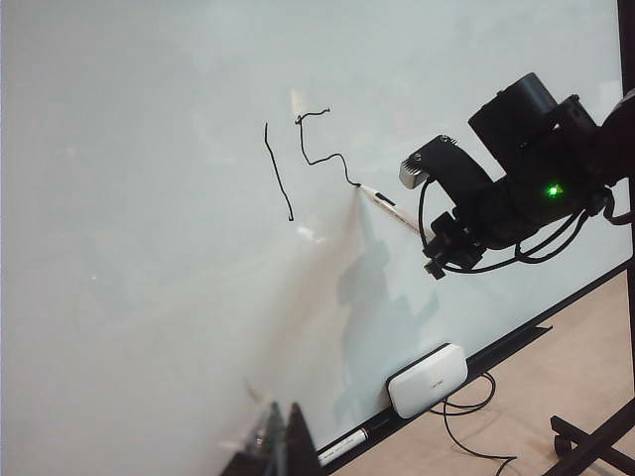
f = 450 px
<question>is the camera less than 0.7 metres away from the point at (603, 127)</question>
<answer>yes</answer>
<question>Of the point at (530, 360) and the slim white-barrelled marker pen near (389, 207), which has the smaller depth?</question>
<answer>the slim white-barrelled marker pen near (389, 207)</answer>
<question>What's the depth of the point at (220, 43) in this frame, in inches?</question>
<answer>18.5 inches</answer>
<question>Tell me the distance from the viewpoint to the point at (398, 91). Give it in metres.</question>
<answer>0.575 metres</answer>
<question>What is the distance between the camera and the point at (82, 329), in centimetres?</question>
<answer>45.9 centimetres</answer>
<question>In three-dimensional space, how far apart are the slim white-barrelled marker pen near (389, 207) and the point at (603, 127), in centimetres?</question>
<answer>28.3 centimetres</answer>
